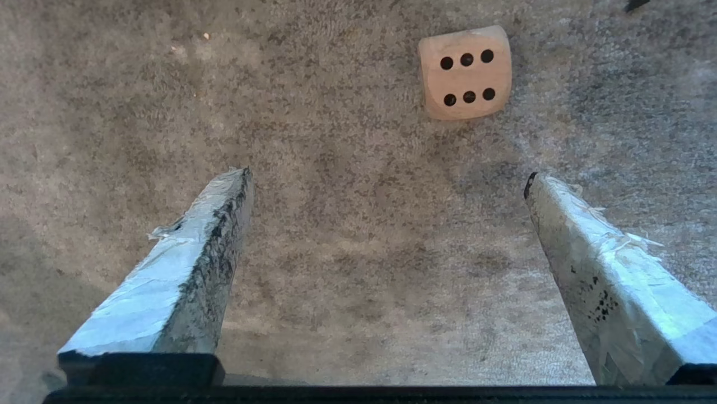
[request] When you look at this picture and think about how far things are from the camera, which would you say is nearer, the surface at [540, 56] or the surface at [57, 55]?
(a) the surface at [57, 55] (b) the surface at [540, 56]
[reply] (b) the surface at [540, 56]
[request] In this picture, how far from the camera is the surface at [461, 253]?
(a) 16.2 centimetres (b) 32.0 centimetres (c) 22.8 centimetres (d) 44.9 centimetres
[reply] (b) 32.0 centimetres
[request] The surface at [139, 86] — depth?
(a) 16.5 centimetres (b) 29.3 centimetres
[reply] (b) 29.3 centimetres
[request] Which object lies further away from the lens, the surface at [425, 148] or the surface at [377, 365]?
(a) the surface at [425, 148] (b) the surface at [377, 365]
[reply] (b) the surface at [377, 365]
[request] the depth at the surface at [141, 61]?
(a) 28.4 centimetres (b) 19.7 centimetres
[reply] (a) 28.4 centimetres
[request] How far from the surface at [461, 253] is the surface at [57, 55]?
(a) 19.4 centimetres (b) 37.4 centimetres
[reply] (b) 37.4 centimetres
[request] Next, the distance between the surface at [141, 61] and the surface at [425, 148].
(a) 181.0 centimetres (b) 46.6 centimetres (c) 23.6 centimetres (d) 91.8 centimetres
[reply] (c) 23.6 centimetres
